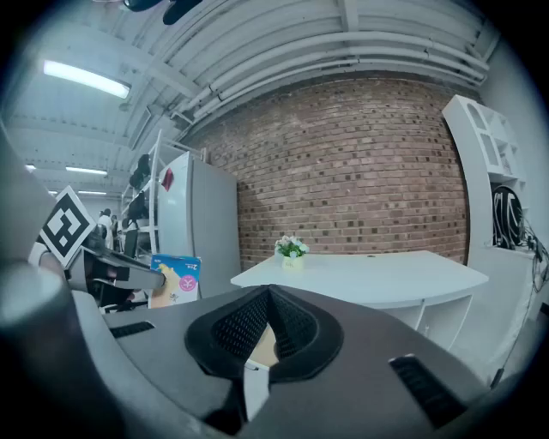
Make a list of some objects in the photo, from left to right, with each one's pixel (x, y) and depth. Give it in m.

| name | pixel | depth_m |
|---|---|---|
| white refrigerator | [197, 210] | 0.789 |
| white flower pot | [296, 264] | 0.660 |

